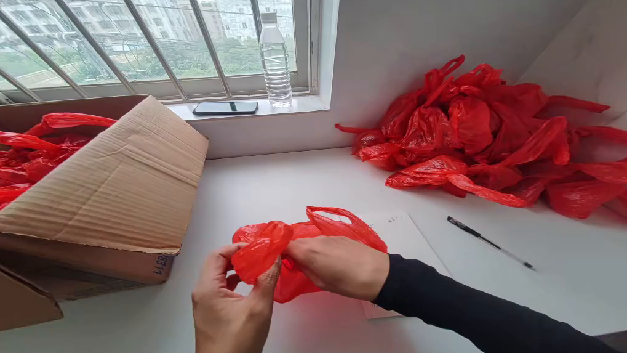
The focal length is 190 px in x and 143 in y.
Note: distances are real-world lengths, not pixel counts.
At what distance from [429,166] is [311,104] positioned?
368 millimetres

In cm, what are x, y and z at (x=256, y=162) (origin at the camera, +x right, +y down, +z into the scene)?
(-19.4, -6.4, 65.6)

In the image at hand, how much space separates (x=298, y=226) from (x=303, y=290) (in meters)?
0.113

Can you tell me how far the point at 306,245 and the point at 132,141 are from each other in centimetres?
31.9

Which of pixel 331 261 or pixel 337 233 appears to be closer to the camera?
pixel 331 261

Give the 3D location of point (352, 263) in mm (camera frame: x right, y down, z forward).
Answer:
(37, 111, 184)

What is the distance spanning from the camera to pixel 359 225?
26.9 cm

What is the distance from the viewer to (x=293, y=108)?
1.798 ft

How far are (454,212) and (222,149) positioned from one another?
687 mm

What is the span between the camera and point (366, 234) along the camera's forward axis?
0.255 m

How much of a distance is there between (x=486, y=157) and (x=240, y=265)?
0.553 metres

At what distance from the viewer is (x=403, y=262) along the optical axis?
18.9 centimetres

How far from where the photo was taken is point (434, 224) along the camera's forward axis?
410mm

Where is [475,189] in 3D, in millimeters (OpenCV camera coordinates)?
(262, 28, 330)

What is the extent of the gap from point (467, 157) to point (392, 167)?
0.529 feet

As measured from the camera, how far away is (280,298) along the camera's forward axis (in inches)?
7.48

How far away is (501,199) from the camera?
301mm

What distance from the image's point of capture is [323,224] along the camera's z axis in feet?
0.918

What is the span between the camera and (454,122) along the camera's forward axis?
1.411 ft
